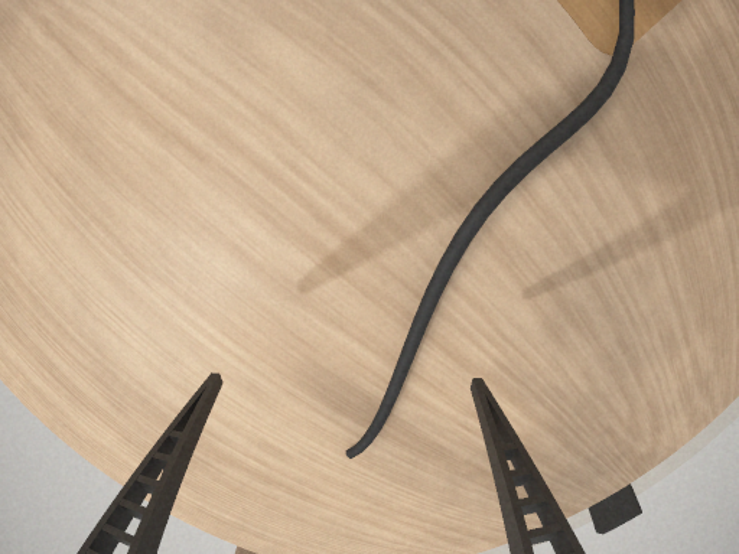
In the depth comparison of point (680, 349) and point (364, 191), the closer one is point (364, 191).
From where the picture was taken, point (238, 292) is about 12.5 centimetres away.
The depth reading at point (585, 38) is 7.3 centimetres.
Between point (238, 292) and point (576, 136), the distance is 13.8 centimetres.
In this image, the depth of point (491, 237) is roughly 10.9 centimetres.
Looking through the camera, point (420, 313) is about 11.8 centimetres away.
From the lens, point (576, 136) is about 9.0 centimetres away.
